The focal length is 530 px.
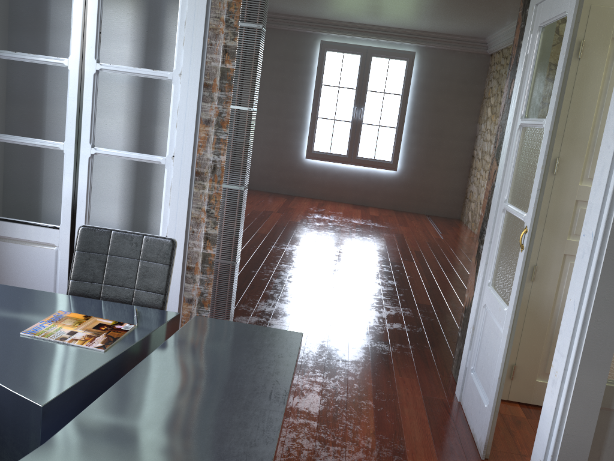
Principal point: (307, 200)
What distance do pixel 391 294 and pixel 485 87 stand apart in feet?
17.4

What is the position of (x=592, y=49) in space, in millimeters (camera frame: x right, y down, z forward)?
(1481, -785, 2758)

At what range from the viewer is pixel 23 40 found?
10.1 ft

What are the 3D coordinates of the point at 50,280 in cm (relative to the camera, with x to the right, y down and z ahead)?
(-141, 44, 292)

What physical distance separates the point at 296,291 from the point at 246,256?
3.26 ft

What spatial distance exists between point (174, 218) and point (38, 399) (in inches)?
55.6

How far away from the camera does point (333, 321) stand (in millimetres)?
3964

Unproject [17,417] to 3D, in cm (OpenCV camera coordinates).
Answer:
(-80, 60, 146)

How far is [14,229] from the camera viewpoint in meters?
2.88

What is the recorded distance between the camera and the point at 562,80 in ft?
7.30

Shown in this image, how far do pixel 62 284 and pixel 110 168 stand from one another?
2.34ft

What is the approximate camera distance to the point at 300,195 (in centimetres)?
938

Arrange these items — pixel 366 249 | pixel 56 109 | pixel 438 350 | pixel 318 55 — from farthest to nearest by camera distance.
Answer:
pixel 318 55
pixel 366 249
pixel 438 350
pixel 56 109

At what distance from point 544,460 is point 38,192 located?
2.96 m

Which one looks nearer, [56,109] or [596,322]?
[596,322]

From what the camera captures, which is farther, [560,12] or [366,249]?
[366,249]

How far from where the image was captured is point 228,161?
2.71 m

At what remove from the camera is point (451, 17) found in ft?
23.9

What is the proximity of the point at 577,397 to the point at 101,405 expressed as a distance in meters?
1.50

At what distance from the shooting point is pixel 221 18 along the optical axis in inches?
102

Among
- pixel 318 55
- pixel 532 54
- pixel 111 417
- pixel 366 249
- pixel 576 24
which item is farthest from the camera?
pixel 318 55

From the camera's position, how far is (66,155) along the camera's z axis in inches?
110

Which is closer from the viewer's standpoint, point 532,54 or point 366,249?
point 532,54
